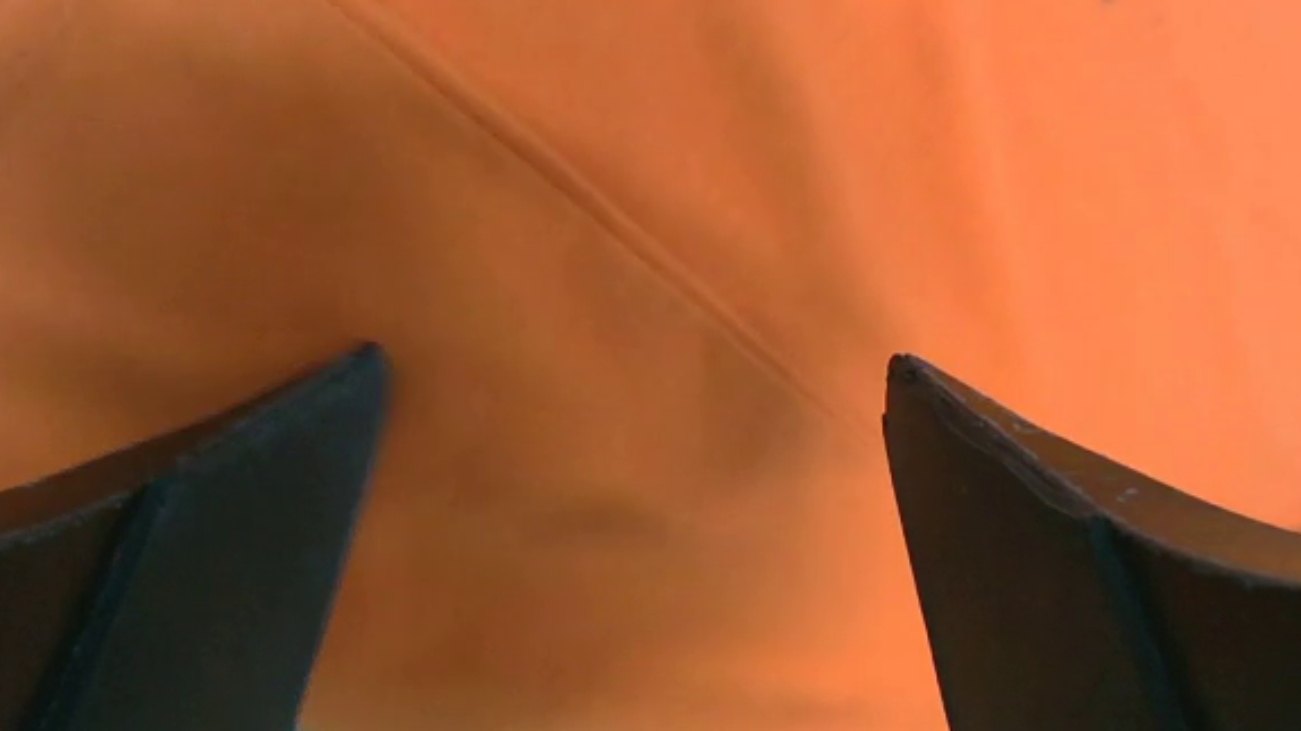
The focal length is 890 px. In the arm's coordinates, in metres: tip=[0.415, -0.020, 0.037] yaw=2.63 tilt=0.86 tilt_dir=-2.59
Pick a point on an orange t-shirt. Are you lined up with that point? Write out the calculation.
Orange t-shirt: at (652, 73)
Where the gripper would land if lowered vertically: (574, 342)
Offset right in the picture ≈ 0.015 m
Offset up in the picture ≈ 0.051 m
Picture right, in the arm's axes = (cos(yaw), sin(yaw)) = (cos(2.63), sin(2.63)) = (-0.872, 0.490)
Picture up, in the arm's axes = (-sin(yaw), cos(yaw)) = (-0.490, -0.872)
Move = offset right × picture right + offset up × picture up = 0.015 × (-0.872, 0.490) + 0.051 × (-0.490, -0.872) = (-0.038, -0.037) m
New position = tip + move = (0.415, -0.020) + (-0.038, -0.037) = (0.377, -0.057) m
Length of the move = √((-0.038)² + (-0.037)²) = 0.053 m
Lined up (within 0.02 m)? 0.053 ≥ 0.02, so no
